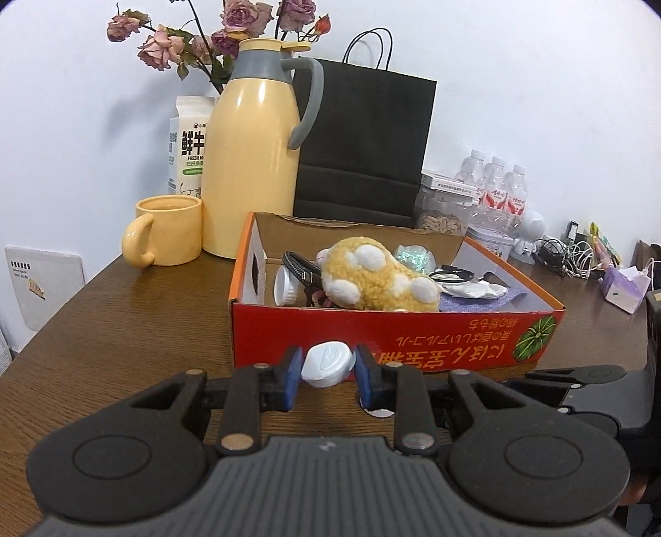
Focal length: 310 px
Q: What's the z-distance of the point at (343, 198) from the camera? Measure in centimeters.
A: about 54.2 centimeters
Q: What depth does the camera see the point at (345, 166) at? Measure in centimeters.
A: about 52.1 centimeters
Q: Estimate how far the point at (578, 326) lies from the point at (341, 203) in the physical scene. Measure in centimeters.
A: about 47.7 centimeters
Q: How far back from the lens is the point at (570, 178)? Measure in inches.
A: about 25.5 inches
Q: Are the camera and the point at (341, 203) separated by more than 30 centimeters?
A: yep
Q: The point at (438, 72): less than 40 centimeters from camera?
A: nope
